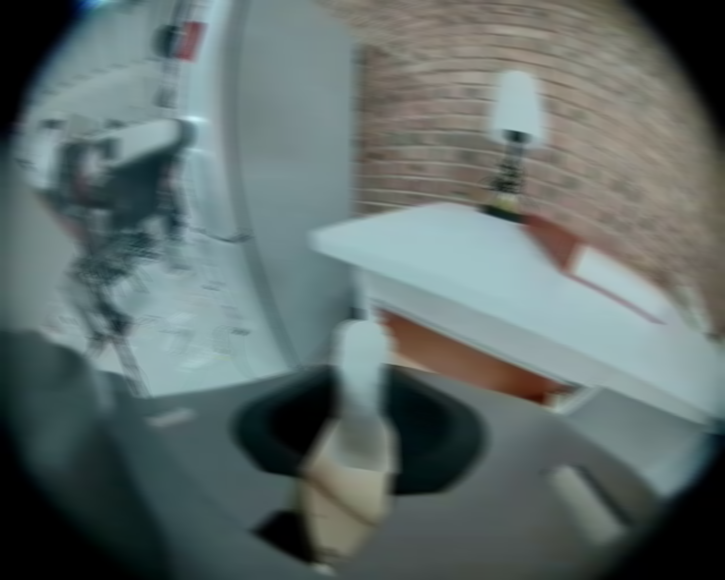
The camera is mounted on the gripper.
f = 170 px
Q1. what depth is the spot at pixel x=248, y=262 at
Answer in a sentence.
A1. The spot at pixel x=248, y=262 appears at a camera distance of 42.3 centimeters.

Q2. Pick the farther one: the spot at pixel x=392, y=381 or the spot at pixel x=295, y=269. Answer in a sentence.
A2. Of the spot at pixel x=392, y=381 and the spot at pixel x=295, y=269, the one sitting further away is the spot at pixel x=295, y=269.

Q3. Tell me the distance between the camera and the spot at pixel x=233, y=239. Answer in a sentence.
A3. The camera is separated from the spot at pixel x=233, y=239 by 36.9 centimeters.

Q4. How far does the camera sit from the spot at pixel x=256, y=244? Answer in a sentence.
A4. The spot at pixel x=256, y=244 is at a depth of 42.0 centimeters.

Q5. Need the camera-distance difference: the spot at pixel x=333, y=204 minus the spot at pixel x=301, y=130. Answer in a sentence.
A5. The spot at pixel x=333, y=204 is farther from the camera than the spot at pixel x=301, y=130 by 21.2 centimeters.

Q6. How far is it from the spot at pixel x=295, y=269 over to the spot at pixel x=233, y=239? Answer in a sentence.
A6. Measured point to point, the spot at pixel x=295, y=269 and the spot at pixel x=233, y=239 are 22.5 centimeters apart.

